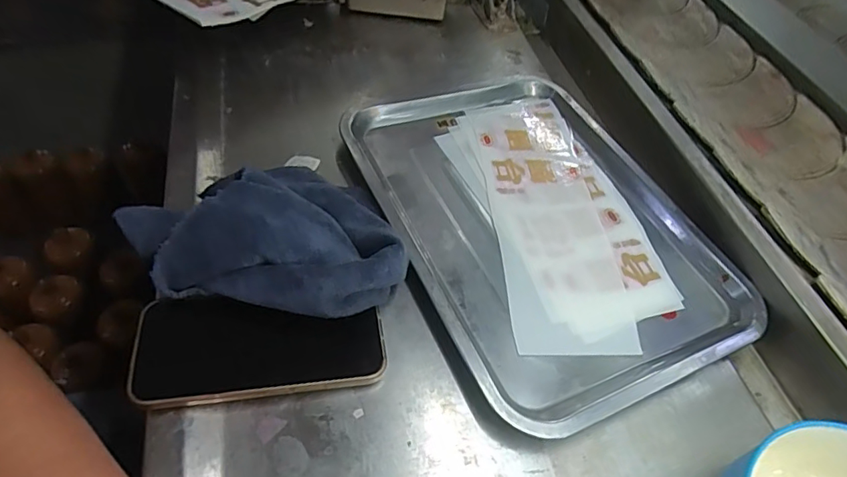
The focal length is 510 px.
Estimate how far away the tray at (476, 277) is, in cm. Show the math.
Opposite edges: (470, 88), (643, 399)
Physical size ≈ 31.7 cm
Size in the image = √((643 − 470)² + (399 − 88)²) = 356 px
Depth = focal length × physical size / size in the image = 510 × 31.7 / 356 = 45.4 cm
